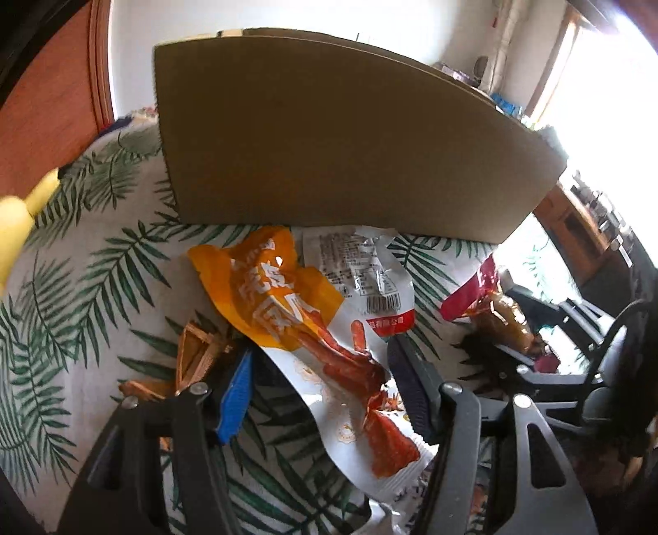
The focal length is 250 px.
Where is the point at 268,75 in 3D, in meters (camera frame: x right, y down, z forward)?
(-0.025, -0.086, 0.082)

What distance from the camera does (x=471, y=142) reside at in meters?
0.119

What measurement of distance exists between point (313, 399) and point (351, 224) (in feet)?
0.399

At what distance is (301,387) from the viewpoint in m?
0.102

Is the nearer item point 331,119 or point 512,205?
point 331,119

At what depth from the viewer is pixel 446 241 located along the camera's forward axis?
20.5 cm

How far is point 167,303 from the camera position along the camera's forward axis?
0.121m

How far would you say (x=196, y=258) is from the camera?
12.5 centimetres

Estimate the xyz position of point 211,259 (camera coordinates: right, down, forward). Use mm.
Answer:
(-62, -8, 126)

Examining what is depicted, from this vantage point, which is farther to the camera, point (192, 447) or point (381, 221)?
point (381, 221)

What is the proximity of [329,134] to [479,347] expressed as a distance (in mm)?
153

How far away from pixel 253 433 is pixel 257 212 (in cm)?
12.9

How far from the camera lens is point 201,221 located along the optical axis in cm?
15.5

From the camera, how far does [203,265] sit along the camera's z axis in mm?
123

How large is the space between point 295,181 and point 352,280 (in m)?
0.066

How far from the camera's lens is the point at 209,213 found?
0.493 ft

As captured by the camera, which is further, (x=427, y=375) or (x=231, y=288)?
(x=231, y=288)

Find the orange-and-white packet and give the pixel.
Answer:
[313, 329]
